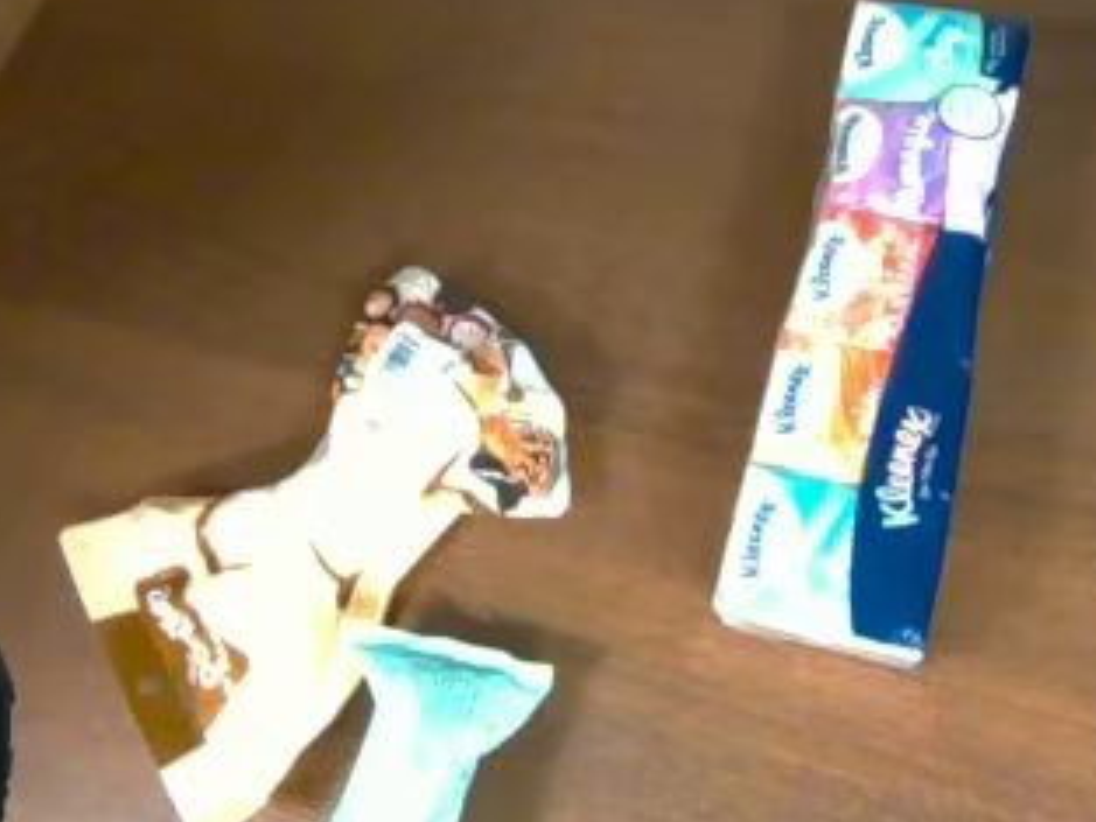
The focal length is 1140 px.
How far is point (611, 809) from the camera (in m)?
0.424
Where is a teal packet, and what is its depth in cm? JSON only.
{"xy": [460, 694], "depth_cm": 42.9}
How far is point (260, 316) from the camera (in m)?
0.554
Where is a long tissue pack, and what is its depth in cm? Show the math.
Location: (835, 554)
Edges: (790, 305), (971, 345)
Apparent size = √((971 − 790)² + (345 − 305)²) = 185 px
Physical size ≈ 6.9 cm
Distance from the camera = focal length × physical size / apparent size = 1140 × 6.9 / 185 = 42.5 cm
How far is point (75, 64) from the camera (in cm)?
66.0
